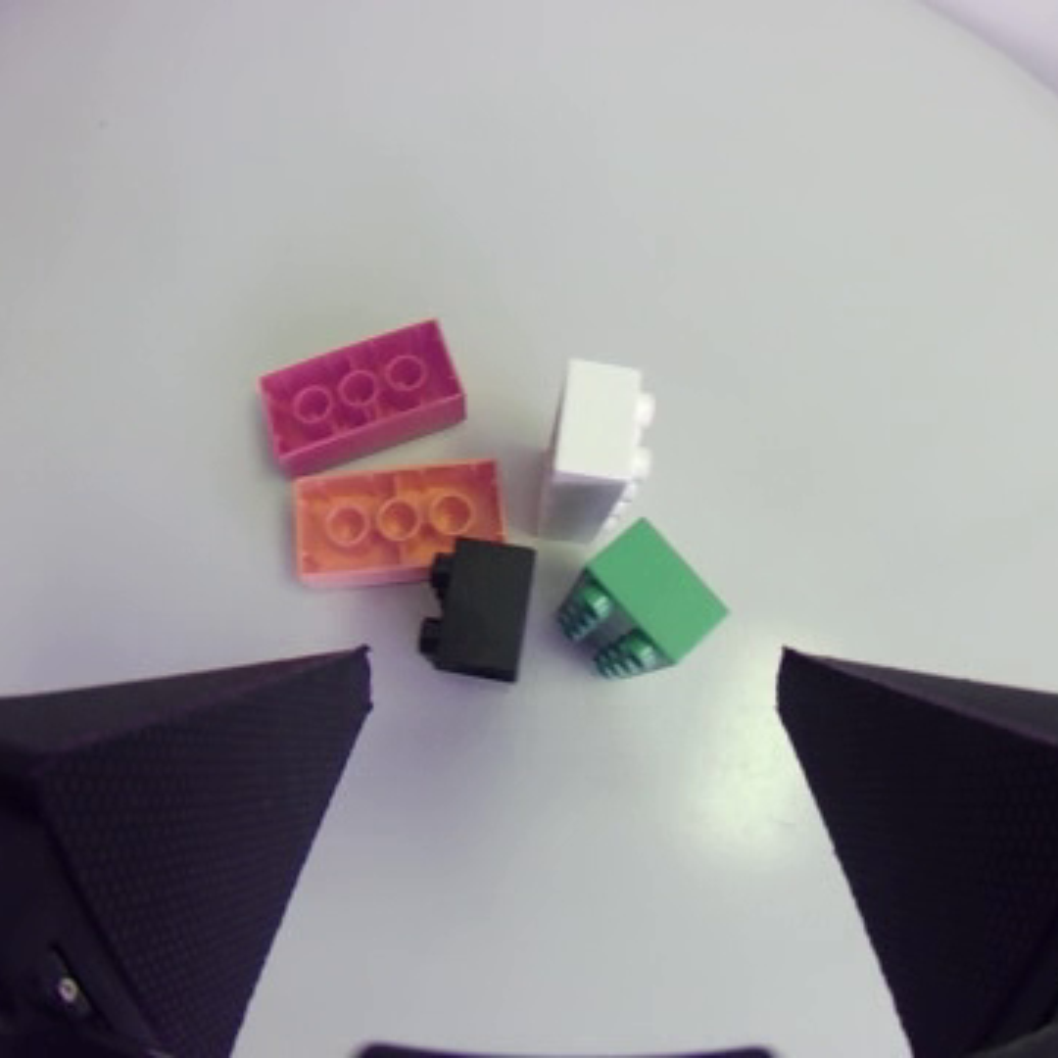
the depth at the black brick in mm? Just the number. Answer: 147
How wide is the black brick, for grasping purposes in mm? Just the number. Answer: 20
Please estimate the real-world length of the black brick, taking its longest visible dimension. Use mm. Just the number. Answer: 31
